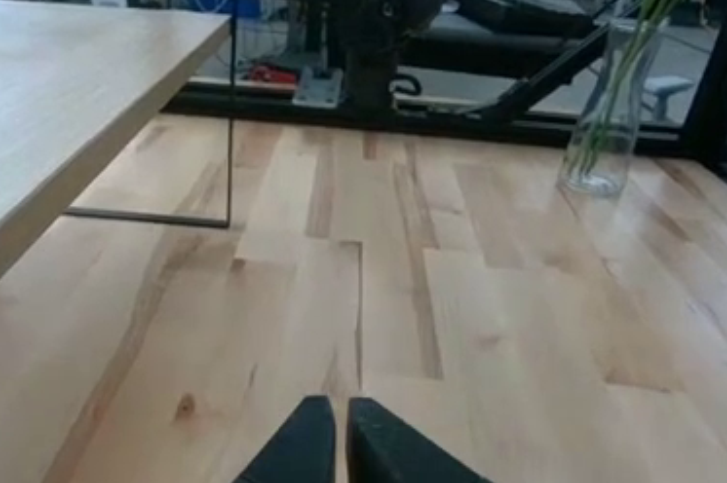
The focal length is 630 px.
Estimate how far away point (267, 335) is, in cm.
34.6
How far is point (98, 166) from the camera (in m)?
0.188
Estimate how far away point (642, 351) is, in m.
0.353
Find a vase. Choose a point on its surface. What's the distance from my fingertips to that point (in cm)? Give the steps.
Where the fingertips would meet: pixel (342, 423), depth ≈ 11.0 cm
Vase: pixel (597, 152), depth ≈ 55.9 cm
Forward = object depth − fingertip depth = 55.9 − 11.0 = 44.9 cm
Right of the fingertips ≈ 26.9 cm
Down from the fingertips ≈ -16.2 cm
Straight-line distance = √(forward² + right² + down²) = √(44.9² + 26.9² + (-16.2)²) = 54.8 cm
